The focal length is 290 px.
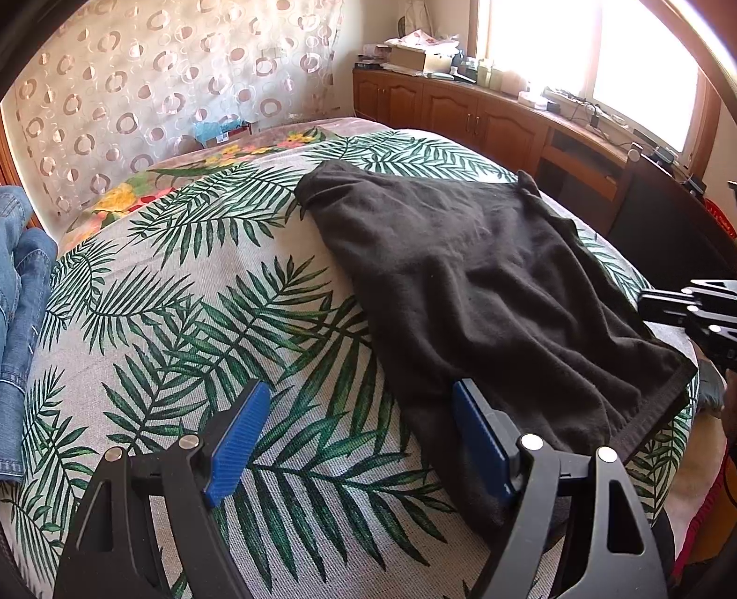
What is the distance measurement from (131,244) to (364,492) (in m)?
0.272

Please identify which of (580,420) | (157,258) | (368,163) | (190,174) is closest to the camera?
(580,420)

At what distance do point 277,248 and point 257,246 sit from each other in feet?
0.051

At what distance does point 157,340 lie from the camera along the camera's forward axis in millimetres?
136

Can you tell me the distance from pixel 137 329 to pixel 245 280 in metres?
0.081

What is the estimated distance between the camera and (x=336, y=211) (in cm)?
17.8

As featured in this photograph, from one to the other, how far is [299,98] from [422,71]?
2.739ft

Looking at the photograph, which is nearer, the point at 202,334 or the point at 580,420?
the point at 580,420

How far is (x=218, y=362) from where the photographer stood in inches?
5.12

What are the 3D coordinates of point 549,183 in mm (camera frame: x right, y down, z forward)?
(889, -578, 1136)

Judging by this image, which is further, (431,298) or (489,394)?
(431,298)

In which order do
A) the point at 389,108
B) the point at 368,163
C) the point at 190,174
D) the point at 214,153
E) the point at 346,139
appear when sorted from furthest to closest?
the point at 389,108 → the point at 214,153 → the point at 190,174 → the point at 346,139 → the point at 368,163

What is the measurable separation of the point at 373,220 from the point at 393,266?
0.041 metres

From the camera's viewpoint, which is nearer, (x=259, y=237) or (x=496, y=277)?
(x=496, y=277)

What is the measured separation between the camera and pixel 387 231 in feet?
0.532

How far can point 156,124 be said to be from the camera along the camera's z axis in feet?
3.855

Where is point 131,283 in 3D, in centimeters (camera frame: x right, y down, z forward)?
(-17.9, -1.5, 16.5)

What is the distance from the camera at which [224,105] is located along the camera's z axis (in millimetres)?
1375

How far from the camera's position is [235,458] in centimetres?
7.4

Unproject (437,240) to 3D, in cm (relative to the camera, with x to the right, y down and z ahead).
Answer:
(4.0, -3.4, 16.2)

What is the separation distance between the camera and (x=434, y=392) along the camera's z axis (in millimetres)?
114

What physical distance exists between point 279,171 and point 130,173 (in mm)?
1870

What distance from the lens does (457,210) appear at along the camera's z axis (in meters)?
0.196
